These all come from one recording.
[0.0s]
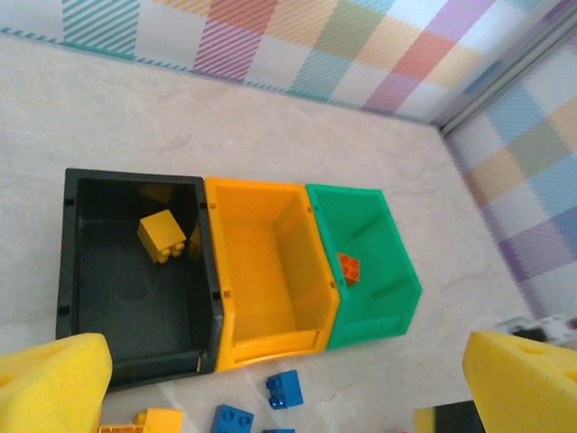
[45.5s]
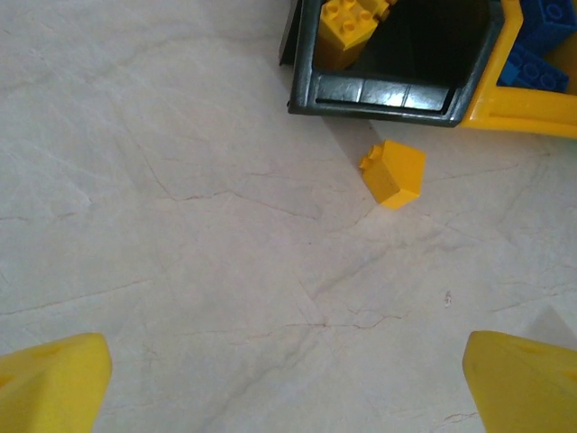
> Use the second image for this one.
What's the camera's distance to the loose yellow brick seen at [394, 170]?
22 centimeters or so.
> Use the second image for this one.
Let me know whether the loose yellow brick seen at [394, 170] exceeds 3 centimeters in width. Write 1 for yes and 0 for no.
1
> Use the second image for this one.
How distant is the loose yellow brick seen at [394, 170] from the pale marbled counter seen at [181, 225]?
Approximately 14 centimeters.
